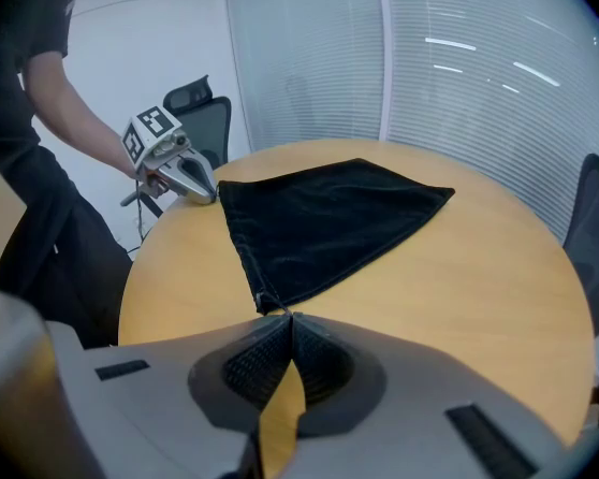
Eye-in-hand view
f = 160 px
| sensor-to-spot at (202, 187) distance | 24.4 cm |
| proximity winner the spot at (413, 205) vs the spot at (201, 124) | the spot at (413, 205) |
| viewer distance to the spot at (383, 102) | 53.4 cm |
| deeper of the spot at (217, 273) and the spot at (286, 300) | the spot at (217, 273) |
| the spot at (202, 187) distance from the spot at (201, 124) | 75.9 cm |
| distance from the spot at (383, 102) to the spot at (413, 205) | 66.8 cm |
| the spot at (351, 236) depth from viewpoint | 17.8 cm |
